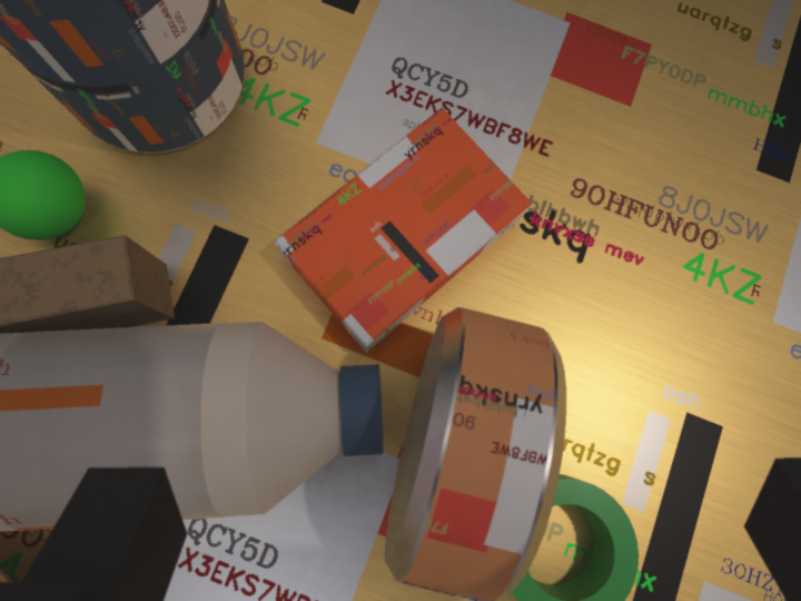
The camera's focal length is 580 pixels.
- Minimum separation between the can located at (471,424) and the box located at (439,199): 1.4 centimeters
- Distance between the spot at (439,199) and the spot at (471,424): 10.4 centimeters
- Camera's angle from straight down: 11°
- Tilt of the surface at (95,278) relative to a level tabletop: 0°
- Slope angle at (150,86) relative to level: 90°
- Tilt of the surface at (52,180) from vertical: 41°
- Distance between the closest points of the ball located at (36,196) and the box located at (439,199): 7.5 centimeters
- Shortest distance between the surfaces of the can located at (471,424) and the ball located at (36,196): 14.1 centimeters
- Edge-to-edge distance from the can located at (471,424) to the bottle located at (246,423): 0.8 centimeters
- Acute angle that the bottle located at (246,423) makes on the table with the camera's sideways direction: 3°
